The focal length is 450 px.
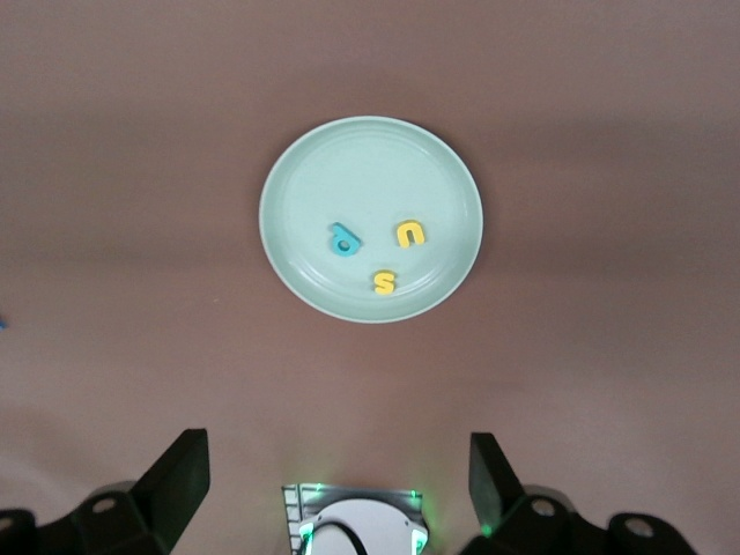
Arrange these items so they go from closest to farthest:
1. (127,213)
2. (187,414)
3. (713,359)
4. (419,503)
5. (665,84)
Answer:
1. (665,84)
2. (127,213)
3. (713,359)
4. (187,414)
5. (419,503)

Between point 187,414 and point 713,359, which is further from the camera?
point 187,414

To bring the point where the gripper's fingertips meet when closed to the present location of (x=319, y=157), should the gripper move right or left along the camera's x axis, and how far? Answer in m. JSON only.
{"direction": "left", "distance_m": 0.035}

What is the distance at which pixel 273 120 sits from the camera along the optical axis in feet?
1.247

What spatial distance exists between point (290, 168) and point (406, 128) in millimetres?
105

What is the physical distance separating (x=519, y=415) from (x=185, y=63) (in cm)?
50.4

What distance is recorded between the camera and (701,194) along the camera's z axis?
390 millimetres

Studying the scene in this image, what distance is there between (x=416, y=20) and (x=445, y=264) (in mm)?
206

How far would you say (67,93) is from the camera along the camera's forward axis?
377 millimetres

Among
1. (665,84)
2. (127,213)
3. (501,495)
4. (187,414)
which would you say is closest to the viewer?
(501,495)

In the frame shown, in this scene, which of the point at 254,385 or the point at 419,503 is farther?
the point at 419,503

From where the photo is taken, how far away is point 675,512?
61.2 cm

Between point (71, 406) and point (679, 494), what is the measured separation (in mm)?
809

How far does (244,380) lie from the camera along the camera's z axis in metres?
0.532

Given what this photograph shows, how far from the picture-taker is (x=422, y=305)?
1.448 feet

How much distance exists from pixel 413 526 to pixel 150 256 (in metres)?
0.513

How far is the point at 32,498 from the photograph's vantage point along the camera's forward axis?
0.680m

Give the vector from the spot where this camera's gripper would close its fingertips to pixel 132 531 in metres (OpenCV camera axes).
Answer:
(-0.042, -0.004, -0.066)

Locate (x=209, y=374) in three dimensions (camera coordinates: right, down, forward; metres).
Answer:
(-0.194, 0.113, 0.530)

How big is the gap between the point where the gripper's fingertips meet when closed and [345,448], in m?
0.448

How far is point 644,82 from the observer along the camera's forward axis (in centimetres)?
34.9

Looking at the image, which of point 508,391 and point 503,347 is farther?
point 508,391

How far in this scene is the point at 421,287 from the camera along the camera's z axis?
0.442 metres

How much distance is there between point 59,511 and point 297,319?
0.561 meters

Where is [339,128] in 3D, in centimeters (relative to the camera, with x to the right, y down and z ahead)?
(-2.7, -12.4, 36.7)

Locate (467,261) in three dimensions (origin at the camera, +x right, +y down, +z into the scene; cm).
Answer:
(8.7, -1.6, 41.1)

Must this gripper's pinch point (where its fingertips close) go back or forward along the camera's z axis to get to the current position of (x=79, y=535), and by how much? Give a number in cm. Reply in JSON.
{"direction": "back", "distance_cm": 6.7}
